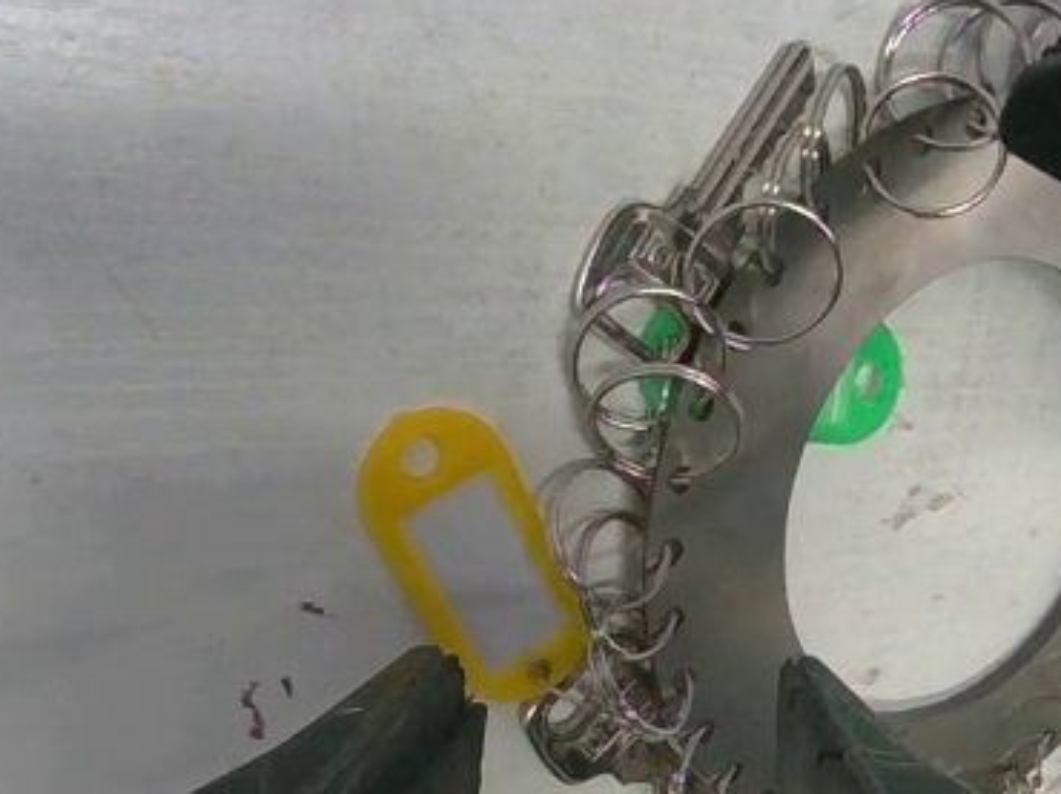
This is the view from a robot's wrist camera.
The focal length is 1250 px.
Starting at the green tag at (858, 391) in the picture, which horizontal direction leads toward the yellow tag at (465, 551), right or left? Left.
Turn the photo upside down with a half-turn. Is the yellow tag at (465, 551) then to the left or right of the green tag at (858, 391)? Right.
